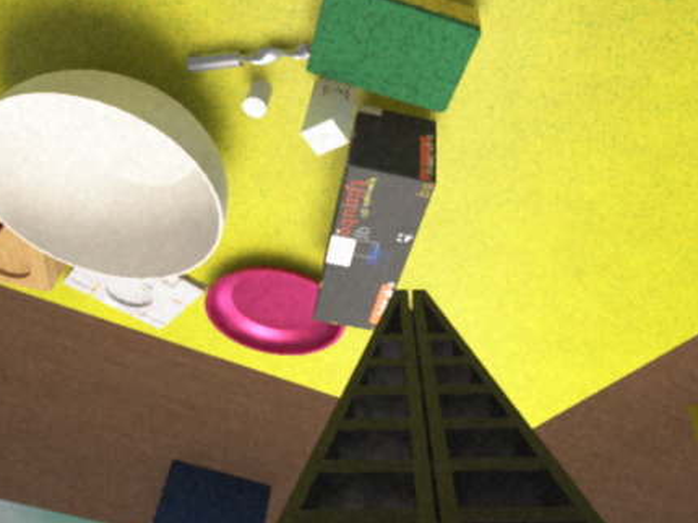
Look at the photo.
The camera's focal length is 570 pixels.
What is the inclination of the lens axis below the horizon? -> 41 deg.
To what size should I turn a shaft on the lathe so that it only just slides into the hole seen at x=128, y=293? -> 4.6 cm.
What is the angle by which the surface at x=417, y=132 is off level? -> 90 deg.
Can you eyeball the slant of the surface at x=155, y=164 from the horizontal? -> 0 deg.
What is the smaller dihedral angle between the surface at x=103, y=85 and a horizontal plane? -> 81 deg.
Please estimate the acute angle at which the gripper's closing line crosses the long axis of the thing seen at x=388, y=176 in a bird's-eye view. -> 77 deg.
